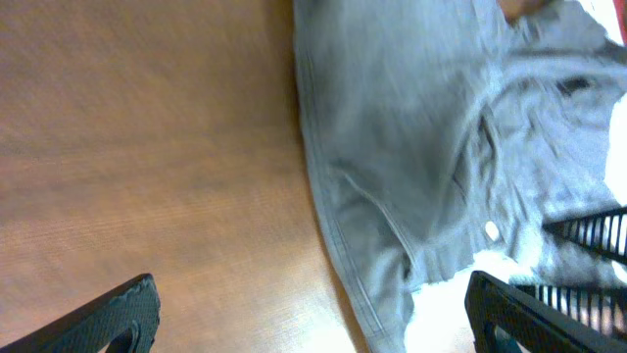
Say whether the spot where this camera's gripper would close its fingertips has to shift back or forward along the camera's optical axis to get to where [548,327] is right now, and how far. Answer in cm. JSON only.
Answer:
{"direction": "back", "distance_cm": 3.2}

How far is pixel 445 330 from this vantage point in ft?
1.049

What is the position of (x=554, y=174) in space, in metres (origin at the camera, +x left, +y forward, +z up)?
(-0.331, 0.436, 0.004)

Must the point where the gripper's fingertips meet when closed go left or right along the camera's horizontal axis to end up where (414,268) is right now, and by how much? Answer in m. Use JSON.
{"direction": "right", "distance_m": 0.096}

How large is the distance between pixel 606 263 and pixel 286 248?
0.834 feet

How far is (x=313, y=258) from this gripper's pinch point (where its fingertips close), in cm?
16.8

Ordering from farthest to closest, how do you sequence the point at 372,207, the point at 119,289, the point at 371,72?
the point at 371,72, the point at 372,207, the point at 119,289

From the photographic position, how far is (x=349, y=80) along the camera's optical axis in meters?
0.300

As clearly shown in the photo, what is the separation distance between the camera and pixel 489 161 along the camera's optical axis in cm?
37.9

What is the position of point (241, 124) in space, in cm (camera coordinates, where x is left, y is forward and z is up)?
(5.7, 24.7, 4.1)

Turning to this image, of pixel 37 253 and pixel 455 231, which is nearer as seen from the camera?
pixel 37 253

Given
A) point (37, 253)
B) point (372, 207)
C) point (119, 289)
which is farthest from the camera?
point (372, 207)

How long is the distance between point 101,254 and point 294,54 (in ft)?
0.689

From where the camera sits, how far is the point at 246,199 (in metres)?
0.241

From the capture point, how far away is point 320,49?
290mm

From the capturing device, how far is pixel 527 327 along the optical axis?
0.069 metres

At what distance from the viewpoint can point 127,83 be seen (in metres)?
0.213

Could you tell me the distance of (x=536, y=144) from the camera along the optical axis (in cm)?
42.4

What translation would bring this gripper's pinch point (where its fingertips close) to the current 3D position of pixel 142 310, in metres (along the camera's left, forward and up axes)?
(0.047, -0.008, -0.003)

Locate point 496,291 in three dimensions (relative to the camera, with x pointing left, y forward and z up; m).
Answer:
(-0.046, 0.081, -0.029)

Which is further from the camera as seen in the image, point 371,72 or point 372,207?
point 371,72

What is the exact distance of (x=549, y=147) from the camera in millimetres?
435

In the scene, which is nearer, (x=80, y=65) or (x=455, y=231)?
(x=80, y=65)

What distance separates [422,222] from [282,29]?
22.2cm

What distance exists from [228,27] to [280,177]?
5.00 inches

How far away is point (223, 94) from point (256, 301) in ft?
0.517

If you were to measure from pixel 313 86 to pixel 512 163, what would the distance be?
0.282m
